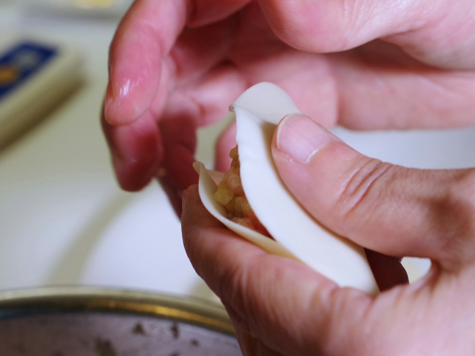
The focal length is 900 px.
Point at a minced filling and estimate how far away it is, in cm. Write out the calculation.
Location: (237, 197)
Edges: (229, 152), (255, 231)
Apparent size = sqrt((255 - 229)^2 + (231 - 152)^2) = 83 px
True size: about 2.8 cm
Depth = focal length * true size / apparent size = 900 * 2.8 / 83 = 30.4 cm
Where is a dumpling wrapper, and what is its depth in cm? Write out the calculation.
Location: (280, 200)
Edges: (232, 105), (368, 292)
Apparent size = sqrt((368 - 232)^2 + (292 - 105)^2) = 231 px
True size: about 7.3 cm
Depth = focal length * true size / apparent size = 900 * 7.3 / 231 = 28.4 cm
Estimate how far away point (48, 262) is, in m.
0.45
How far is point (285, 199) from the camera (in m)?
0.29
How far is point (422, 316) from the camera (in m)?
0.26
